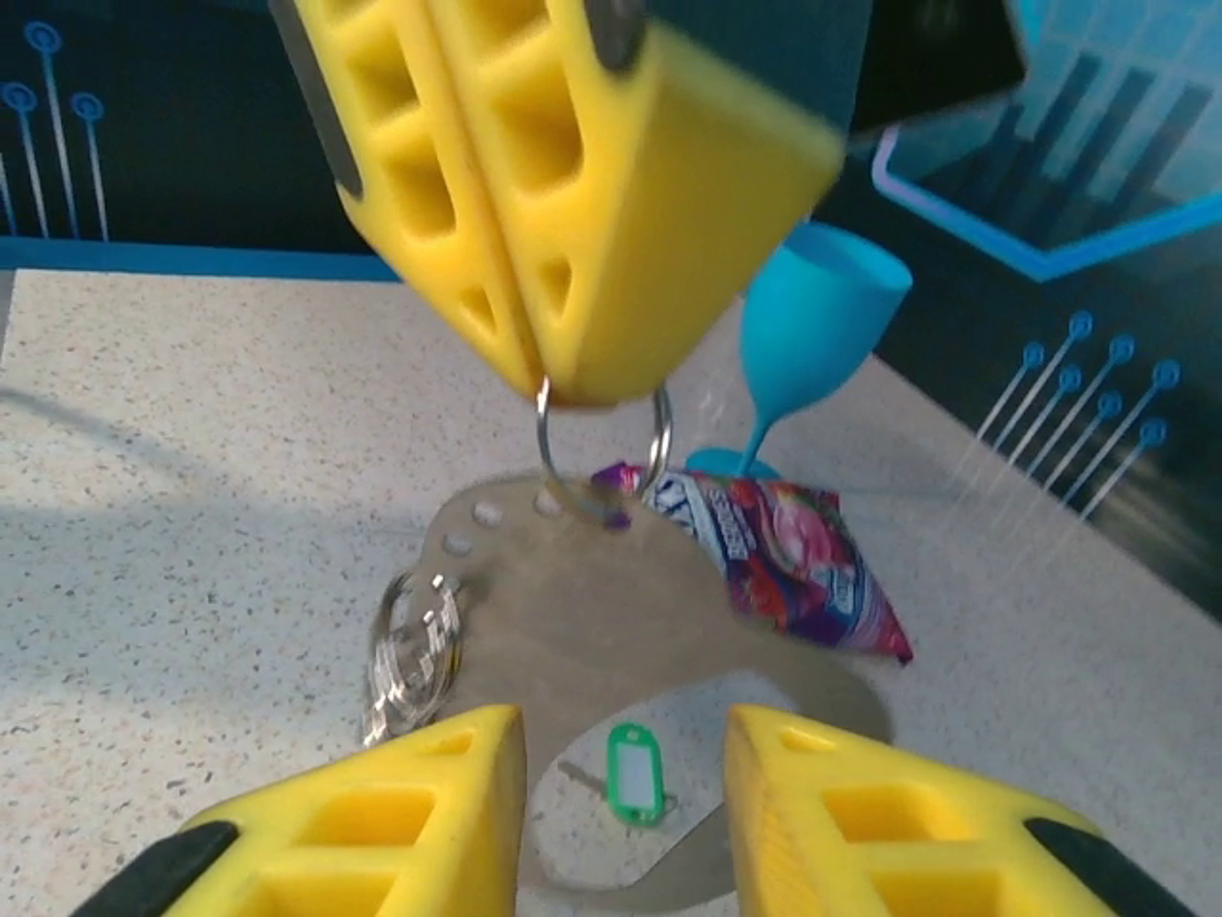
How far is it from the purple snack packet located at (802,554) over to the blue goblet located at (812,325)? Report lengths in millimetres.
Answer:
Approx. 124 mm.
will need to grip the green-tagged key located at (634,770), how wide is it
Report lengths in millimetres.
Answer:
Approx. 23 mm.
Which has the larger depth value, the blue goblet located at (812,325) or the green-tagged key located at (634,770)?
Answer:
The blue goblet.
